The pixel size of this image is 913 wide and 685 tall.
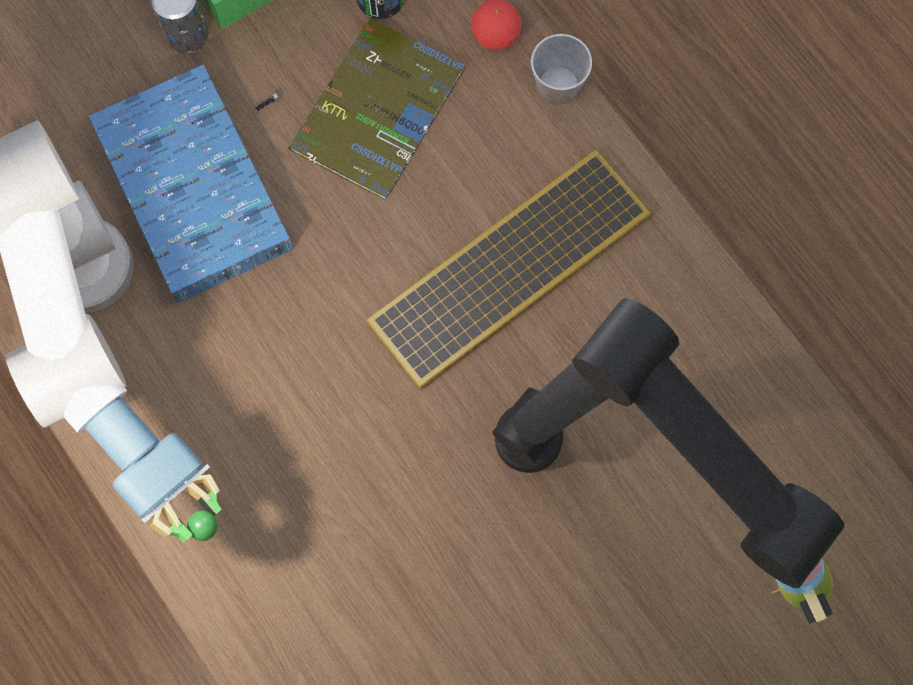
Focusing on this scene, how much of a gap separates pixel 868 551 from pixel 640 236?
1.838ft

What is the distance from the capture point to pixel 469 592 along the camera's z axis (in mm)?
2195

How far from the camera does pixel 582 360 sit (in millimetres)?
1534

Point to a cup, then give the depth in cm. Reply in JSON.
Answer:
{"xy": [561, 67], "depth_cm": 240.2}

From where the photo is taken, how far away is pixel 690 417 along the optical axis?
1551 mm

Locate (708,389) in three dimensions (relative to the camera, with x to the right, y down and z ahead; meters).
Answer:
(0.365, 0.068, 2.270)

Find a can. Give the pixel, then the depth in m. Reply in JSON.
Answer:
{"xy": [182, 24], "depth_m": 2.325}

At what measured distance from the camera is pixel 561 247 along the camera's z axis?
231.5 centimetres

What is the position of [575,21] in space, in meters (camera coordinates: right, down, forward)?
(0.250, -0.674, 3.296)

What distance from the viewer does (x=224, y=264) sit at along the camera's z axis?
227.2 centimetres

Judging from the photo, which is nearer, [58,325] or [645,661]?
[58,325]

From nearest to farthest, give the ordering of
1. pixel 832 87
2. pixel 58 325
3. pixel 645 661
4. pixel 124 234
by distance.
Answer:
pixel 58 325
pixel 645 661
pixel 124 234
pixel 832 87

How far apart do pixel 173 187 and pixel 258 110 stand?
0.188m

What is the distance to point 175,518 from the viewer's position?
200.8 centimetres

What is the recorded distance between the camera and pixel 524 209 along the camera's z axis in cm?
232.8

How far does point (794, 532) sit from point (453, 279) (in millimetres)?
845

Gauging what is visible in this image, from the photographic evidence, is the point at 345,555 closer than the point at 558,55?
Yes

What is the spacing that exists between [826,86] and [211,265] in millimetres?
1547

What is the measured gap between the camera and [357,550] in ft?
7.258
